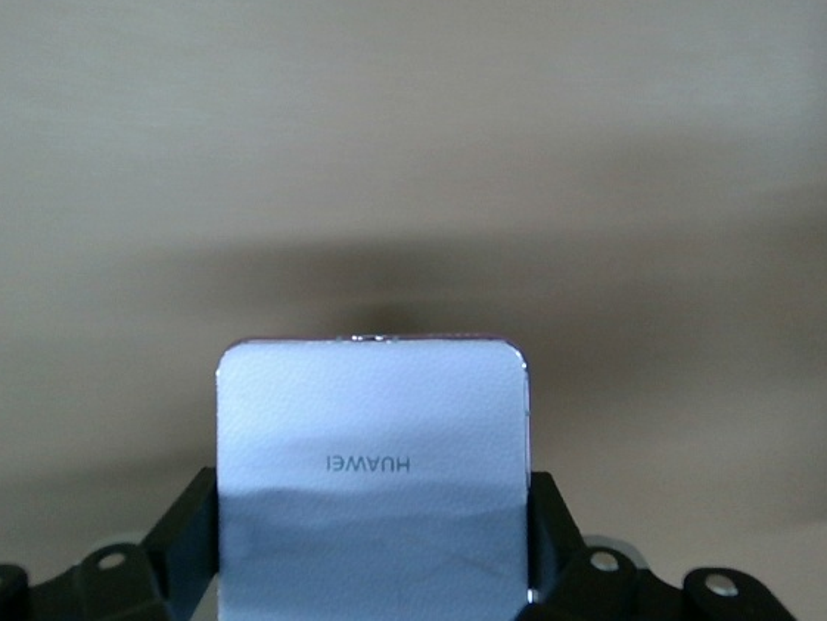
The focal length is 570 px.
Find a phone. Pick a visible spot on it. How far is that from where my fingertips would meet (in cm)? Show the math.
Where the fingertips would meet: pixel (375, 489), depth ≈ 16.4 cm
Phone: pixel (375, 466), depth ≈ 13.2 cm
Forward = object depth − fingertip depth = 13.2 − 16.4 = -3.2 cm
Right of the fingertips ≈ 0.2 cm
Down from the fingertips ≈ -1.8 cm
Total distance = √(forward² + right² + down²) = √((-3.2)² + 0.2² + (-1.8)²) = 3.7 cm
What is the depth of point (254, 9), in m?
0.242
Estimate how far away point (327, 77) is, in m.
0.254
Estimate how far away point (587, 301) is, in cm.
30.1
